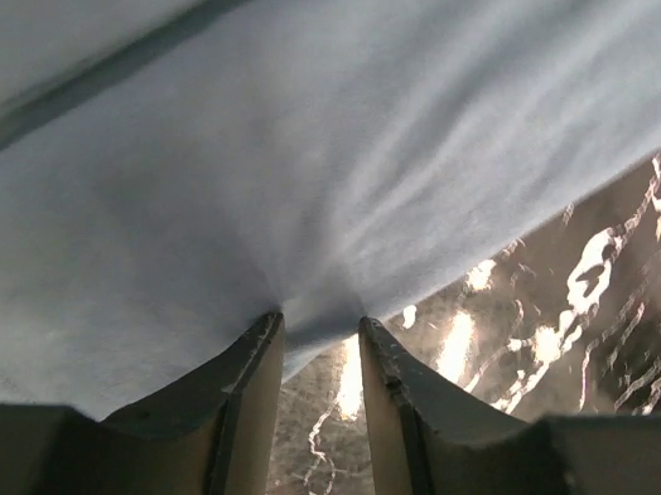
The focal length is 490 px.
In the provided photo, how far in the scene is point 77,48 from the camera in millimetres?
94

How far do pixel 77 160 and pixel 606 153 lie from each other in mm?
152

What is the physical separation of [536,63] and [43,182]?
12.6 cm

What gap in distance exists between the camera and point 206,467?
71 millimetres

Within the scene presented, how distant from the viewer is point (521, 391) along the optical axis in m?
0.24

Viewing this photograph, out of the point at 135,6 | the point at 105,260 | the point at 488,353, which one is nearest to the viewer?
the point at 135,6

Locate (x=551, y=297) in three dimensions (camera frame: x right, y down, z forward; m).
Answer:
(0.093, 0.021, 0.206)

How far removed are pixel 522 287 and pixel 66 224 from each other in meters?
0.16

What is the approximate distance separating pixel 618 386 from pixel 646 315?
0.06m

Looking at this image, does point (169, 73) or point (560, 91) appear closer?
point (169, 73)

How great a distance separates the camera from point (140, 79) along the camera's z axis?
101mm

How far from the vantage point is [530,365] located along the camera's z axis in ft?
0.76

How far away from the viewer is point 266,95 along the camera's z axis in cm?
11.3

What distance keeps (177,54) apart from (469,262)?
11.6 centimetres

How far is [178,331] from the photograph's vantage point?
139mm

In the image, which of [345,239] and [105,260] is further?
[345,239]

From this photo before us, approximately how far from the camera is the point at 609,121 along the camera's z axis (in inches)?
6.00

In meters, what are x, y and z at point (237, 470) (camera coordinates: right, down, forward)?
(-0.019, 0.045, 0.096)

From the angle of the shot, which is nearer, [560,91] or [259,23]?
[259,23]

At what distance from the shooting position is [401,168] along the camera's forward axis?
0.452 ft

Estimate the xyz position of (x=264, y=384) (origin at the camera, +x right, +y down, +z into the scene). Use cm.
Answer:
(-1.8, 3.7, 12.9)

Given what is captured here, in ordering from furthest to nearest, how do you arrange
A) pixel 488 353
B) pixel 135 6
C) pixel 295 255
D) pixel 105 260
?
1. pixel 488 353
2. pixel 295 255
3. pixel 105 260
4. pixel 135 6

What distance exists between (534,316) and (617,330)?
69 mm
